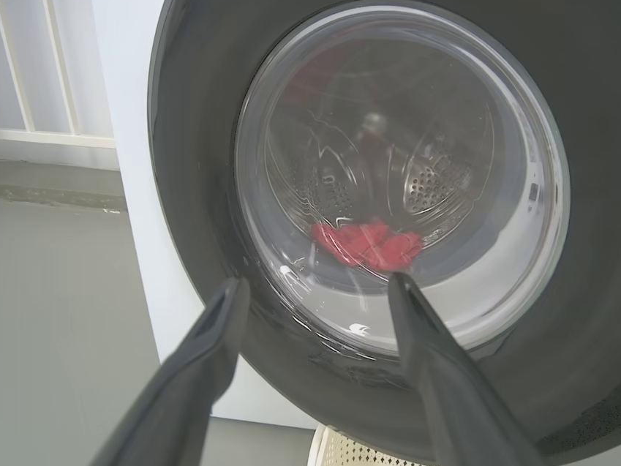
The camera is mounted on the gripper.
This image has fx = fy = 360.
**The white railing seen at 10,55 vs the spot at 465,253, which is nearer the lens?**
The spot at 465,253 is nearer the lens.

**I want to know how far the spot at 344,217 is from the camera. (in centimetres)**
It's about 49.1 cm away.

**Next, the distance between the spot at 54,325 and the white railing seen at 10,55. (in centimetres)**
approx 101.5 cm

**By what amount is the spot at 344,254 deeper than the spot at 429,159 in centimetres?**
by 7.9 cm

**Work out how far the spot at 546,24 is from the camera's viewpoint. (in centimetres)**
It's about 27.9 cm away.

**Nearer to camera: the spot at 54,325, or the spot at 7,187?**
Pretty sure it's the spot at 54,325.

